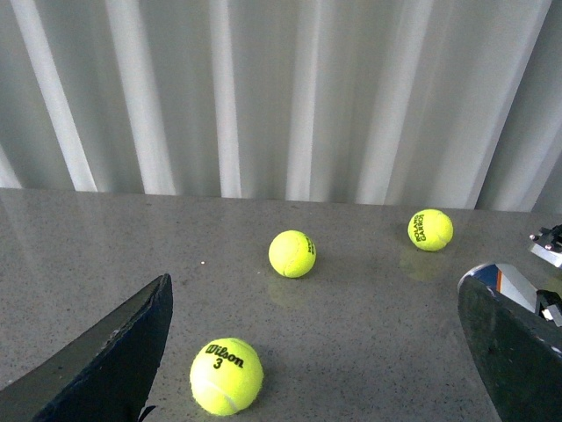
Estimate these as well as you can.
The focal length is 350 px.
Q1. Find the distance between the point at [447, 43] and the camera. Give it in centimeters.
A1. 57 cm

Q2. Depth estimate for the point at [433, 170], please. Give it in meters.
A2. 0.70 m

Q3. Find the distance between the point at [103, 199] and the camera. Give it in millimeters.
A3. 679 mm

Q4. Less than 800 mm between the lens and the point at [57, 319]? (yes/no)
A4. yes

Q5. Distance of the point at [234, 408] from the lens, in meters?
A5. 0.31 m

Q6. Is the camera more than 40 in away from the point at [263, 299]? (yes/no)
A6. no

